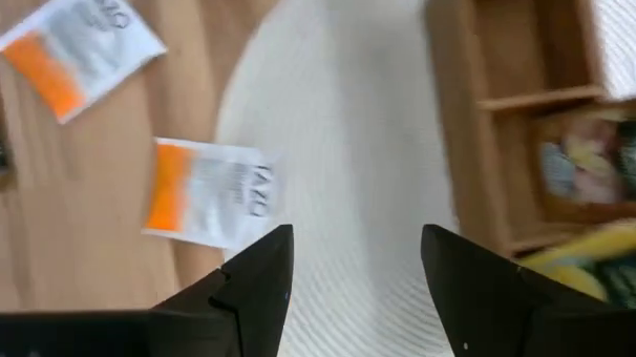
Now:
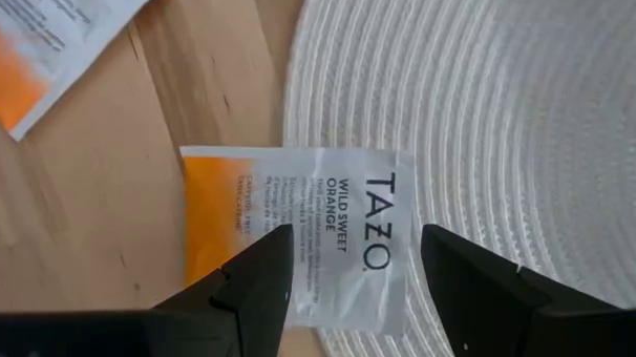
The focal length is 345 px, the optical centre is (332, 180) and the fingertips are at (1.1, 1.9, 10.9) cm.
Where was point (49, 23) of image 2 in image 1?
[95, 65]
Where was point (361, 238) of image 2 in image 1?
[250, 197]
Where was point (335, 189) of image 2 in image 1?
[239, 169]
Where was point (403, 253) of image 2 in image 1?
[273, 209]
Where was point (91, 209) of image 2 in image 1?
[98, 169]
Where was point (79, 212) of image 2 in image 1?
[90, 170]
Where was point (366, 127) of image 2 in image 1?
[258, 136]
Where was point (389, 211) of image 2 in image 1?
[268, 184]
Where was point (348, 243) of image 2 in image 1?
[242, 199]
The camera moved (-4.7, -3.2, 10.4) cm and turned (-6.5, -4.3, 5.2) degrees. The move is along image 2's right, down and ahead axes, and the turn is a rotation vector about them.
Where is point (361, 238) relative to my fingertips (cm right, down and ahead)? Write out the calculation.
Same point in image 1: (250, 197)
Lens distortion: small
Corrected for the turn = (250, 197) rotated by (6.5, 4.3, -5.2) degrees = (277, 164)
Shift in x = 277 - 361 = -84 px
Pixels from centre = 277 - 332 = -55 px
Depth = (focal length * move right - pixels from centre * move ahead) / shift = (345 * (-4.7) - (-55) * 10.4) / (-84) = (-1621.5 - (-572)) / (-84) = -1049.5 / (-84) = 12.5 cm
Right of the camera = (x - centre x) * depth / focal length = (361 - 332) * 12.5 / 345 = 1.1 cm
Down from the camera = (y - centre y) * depth / focal length = (238 - 180) * 12.5 / 345 = 2.1 cm
From the fingertips = (right, down, depth) - fingertips = (1.1, 2.1, 12.5) - (1.1, 1.9, 10.9) = (0.0, 0.2, 1.6) cm
Would the fingertips close on that exact spot? maybe
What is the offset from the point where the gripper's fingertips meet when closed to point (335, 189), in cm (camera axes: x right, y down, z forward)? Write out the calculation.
Same point in image 1: (239, 169)
Lens distortion: small
Corrected for the turn = (239, 169) rotated by (6.5, 4.3, -5.2) degrees = (263, 137)
Shift in x = 263 - 335 = -72 px
Pixels from centre = 263 - 332 = -69 px
Depth = (focal length * move right - pixels from centre * move ahead) / shift = (345 * (-4.7) - (-69) * 10.4) / (-72) = (-1621.5 - (-717.6)) / (-72) = -903.9 / (-72) = 12.6 cm
Right of the camera = (x - centre x) * depth / focal length = (335 - 332) * 12.6 / 345 = 0.1 cm
Down from the camera = (y - centre y) * depth / focal length = (189 - 180) * 12.6 / 345 = 0.3 cm
From the fingertips = (right, down, depth) - fingertips = (0.1, 0.3, 12.6) - (1.1, 1.9, 10.9) = (-1.0, -1.6, 1.7) cm
Would the fingertips close on that exact spot? no
